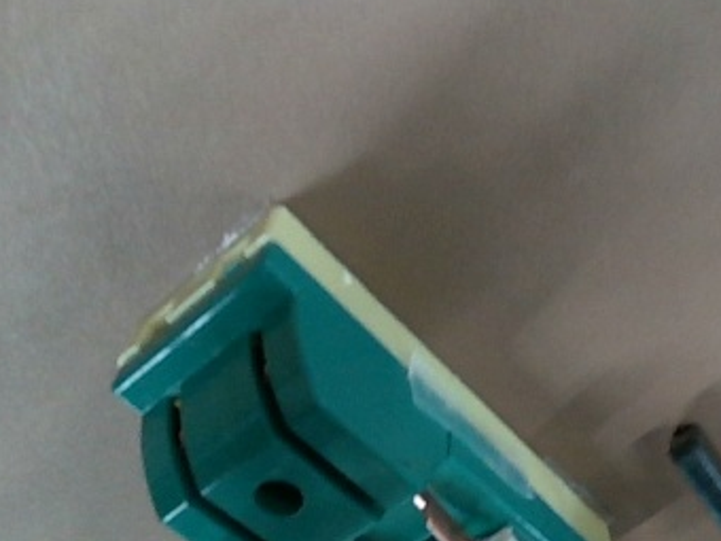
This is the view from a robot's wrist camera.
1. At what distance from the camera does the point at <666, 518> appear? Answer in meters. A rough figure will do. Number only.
0.20
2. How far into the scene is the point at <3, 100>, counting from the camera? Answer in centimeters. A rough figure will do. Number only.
16
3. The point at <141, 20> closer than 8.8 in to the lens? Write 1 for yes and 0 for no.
1
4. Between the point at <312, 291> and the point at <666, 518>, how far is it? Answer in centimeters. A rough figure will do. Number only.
12
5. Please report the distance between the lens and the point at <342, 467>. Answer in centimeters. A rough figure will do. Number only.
14
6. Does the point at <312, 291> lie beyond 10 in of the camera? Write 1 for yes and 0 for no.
0
